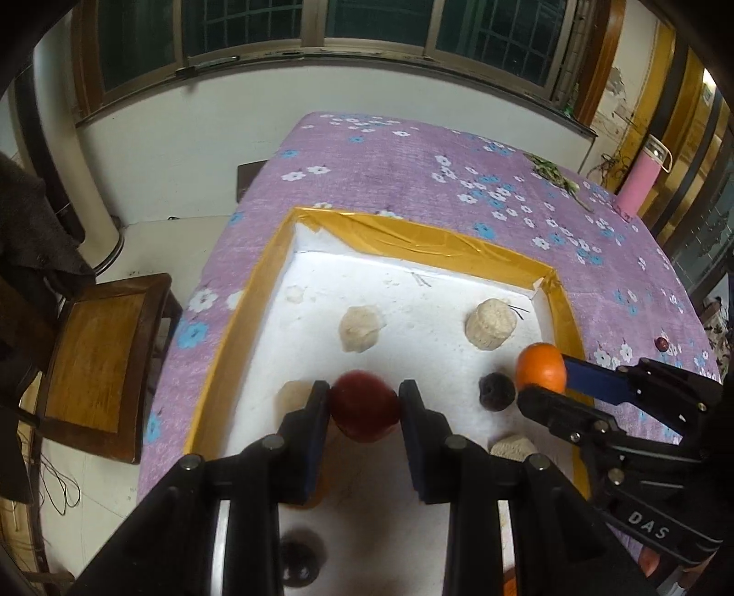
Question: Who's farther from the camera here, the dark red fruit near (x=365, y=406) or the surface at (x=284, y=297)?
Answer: The surface at (x=284, y=297)

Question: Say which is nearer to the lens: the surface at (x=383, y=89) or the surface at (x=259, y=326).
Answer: The surface at (x=259, y=326)

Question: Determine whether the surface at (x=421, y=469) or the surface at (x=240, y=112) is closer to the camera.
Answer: The surface at (x=421, y=469)

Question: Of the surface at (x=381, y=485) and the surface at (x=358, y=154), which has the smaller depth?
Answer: The surface at (x=381, y=485)

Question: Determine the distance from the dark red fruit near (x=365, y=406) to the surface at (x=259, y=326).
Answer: Roughly 9.7 centimetres

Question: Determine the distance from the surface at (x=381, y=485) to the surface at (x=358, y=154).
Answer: Roughly 37.7 centimetres

